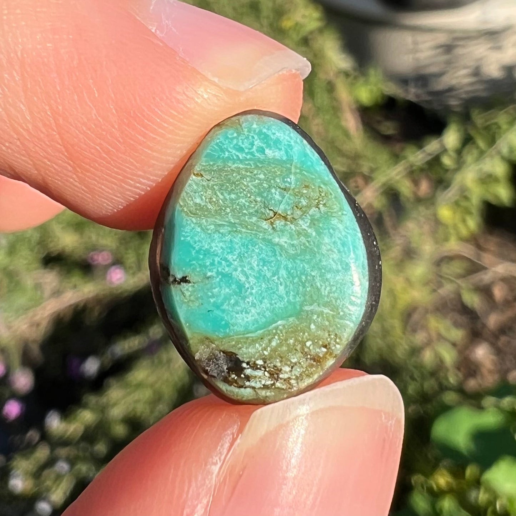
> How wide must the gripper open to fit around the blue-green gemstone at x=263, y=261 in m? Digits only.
0.015
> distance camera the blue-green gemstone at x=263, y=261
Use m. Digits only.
0.056
